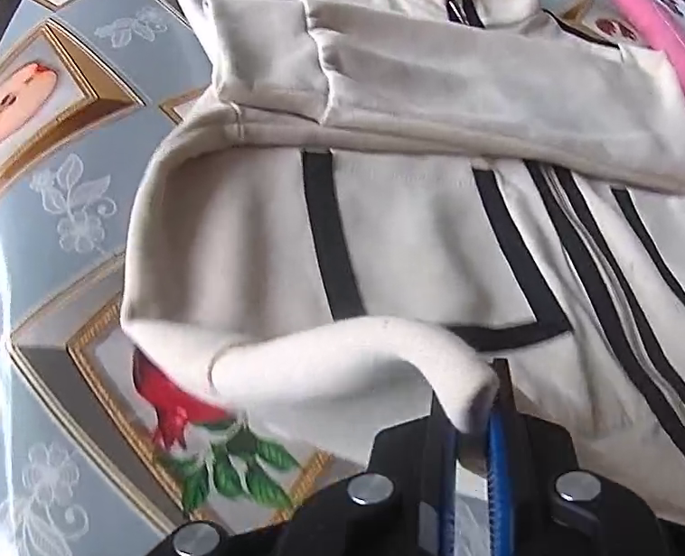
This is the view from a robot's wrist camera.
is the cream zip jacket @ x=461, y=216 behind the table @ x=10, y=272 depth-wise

yes

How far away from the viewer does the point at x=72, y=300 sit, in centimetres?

21.1 cm

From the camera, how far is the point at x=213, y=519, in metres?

0.177 m

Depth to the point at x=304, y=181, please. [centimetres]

28.2 cm

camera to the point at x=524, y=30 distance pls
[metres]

0.499 m

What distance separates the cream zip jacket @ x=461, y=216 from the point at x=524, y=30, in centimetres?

31.4 cm

